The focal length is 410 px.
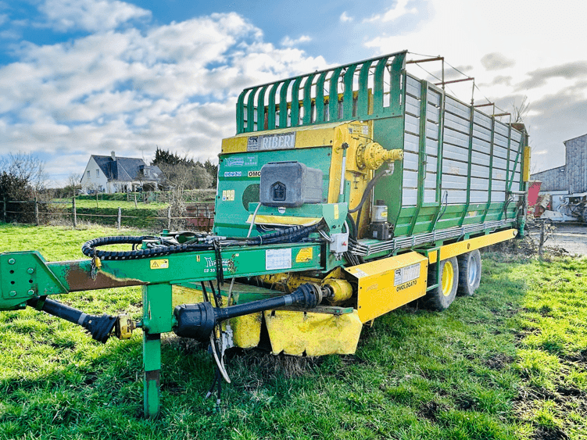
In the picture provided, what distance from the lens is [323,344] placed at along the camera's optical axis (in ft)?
12.1

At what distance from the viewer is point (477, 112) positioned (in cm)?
727

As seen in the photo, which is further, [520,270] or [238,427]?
[520,270]

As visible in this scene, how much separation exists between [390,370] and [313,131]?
256 centimetres

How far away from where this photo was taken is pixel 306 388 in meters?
3.62

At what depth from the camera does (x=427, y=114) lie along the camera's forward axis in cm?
531

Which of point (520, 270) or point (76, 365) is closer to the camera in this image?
point (76, 365)

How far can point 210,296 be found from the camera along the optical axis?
3.96 meters

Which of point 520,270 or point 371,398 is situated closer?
point 371,398

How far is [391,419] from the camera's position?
3189 millimetres

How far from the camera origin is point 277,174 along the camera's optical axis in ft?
13.1

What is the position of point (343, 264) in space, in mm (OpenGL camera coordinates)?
(489, -450, -4153)

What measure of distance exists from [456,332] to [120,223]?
15.8 m

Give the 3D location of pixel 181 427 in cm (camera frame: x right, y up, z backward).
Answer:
(-82, -152, -288)

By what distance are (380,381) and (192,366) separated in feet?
5.83

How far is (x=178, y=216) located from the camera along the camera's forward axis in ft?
53.0

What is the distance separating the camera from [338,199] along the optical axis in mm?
4315

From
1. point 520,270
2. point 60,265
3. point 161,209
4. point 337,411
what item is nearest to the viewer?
point 60,265

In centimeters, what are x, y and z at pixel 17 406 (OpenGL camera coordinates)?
(-223, -150, -309)

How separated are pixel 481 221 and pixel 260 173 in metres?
5.73

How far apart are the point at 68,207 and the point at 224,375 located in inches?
789

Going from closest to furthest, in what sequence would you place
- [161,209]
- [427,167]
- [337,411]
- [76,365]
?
[337,411] < [76,365] < [427,167] < [161,209]

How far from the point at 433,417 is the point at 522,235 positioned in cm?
886
